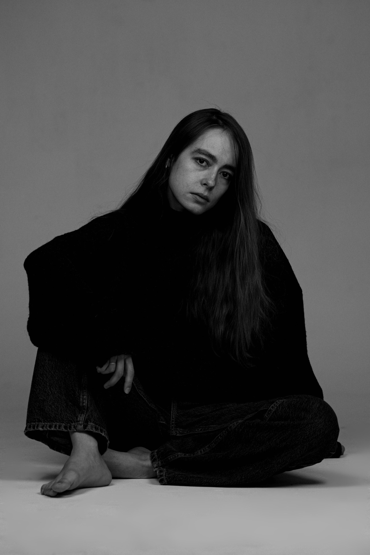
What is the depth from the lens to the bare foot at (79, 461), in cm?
406.0
